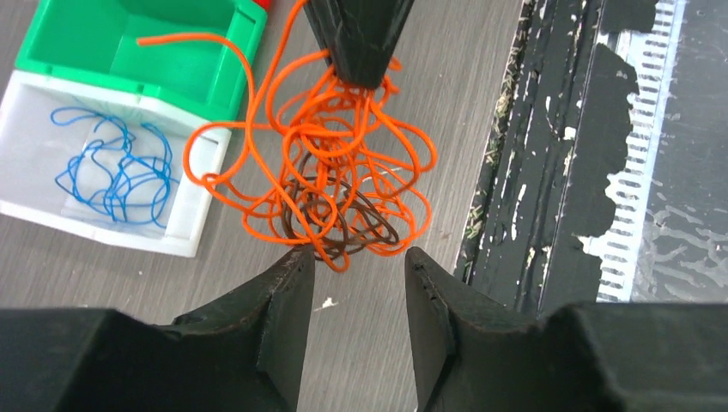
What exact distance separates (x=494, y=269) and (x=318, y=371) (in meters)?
0.179

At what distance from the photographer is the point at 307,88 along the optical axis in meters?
0.367

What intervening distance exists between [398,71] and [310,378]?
0.297 meters

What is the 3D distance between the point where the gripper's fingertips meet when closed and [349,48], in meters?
0.077

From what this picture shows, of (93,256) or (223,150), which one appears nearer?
(223,150)

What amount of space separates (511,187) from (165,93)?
0.303 m

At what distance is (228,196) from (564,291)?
0.315 meters

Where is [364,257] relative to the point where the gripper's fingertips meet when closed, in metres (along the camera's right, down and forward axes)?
(0.003, 0.027, 0.187)

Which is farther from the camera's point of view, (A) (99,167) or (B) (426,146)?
(A) (99,167)

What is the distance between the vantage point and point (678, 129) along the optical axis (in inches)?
12.54

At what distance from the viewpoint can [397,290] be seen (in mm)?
329

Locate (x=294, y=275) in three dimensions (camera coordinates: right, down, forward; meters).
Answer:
(-0.020, 0.020, 0.109)

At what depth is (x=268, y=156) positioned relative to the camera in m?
0.361

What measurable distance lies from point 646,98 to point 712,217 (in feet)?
0.375

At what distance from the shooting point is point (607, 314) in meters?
0.035

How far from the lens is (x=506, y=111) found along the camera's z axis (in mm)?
341

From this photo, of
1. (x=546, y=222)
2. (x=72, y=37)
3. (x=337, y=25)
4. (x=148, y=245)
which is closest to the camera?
(x=337, y=25)

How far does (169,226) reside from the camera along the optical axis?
31.4cm

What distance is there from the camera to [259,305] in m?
0.084

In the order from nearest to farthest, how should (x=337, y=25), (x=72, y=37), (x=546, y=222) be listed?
(x=337, y=25) < (x=546, y=222) < (x=72, y=37)

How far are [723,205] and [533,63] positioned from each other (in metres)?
0.197

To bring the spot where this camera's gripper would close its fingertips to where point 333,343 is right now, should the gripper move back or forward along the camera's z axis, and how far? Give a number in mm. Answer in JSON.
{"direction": "forward", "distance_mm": 180}

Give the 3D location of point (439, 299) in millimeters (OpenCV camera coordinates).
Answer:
(18, 22, 89)

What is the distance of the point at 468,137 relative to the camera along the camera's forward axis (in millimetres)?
341

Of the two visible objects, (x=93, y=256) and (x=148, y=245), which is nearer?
(x=148, y=245)

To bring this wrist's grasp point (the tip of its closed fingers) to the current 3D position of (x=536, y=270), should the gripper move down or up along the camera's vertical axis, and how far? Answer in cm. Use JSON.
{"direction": "down", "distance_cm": 3.6}

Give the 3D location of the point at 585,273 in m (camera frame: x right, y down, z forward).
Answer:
(0.187, 0.055, 0.310)
